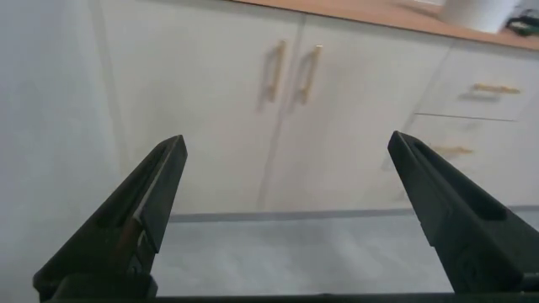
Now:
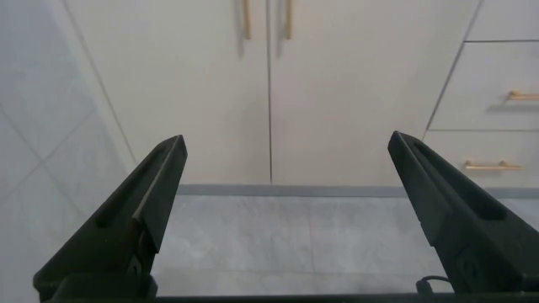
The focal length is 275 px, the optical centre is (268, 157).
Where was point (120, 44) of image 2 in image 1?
[149, 93]
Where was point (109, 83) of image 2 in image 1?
[124, 126]
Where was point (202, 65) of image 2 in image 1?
[222, 117]
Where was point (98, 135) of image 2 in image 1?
[103, 174]
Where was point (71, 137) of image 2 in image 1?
[87, 181]
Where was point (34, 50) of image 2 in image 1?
[70, 100]
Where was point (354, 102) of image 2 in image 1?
[335, 150]
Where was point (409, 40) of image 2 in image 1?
[380, 111]
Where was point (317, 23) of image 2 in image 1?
[322, 95]
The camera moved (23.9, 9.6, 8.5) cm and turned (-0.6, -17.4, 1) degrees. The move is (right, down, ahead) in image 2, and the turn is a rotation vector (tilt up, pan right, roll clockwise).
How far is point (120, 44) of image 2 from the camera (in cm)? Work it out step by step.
Same point in image 1: (149, 93)
Lens distortion: small
With the camera's turn undone = (149, 93) rotated by (0.6, 17.4, -1) degrees = (238, 96)
Disparity in x = 238 - 120 = 118 px
Pixels from centre = 238 - 268 = -30 px
Depth = (focal length * move right - pixels from centre * move ahead) / disparity = (275 * 23.9 - (-30) * 8.5) / 118 = (6572.5 - (-255)) / 118 = 6827.5 / 118 = 57.9 cm
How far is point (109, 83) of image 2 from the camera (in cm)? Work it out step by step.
Same point in image 1: (124, 126)
Lens distortion: small
With the camera's turn undone = (124, 126) rotated by (0.6, 17.4, -1) degrees = (218, 128)
Disparity in x = 218 - 109 = 109 px
Pixels from centre = 218 - 268 = -50 px
Depth = (focal length * move right - pixels from centre * move ahead) / disparity = (275 * 23.9 - (-50) * 8.5) / 109 = (6572.5 - (-425)) / 109 = 6997.5 / 109 = 64.2 cm
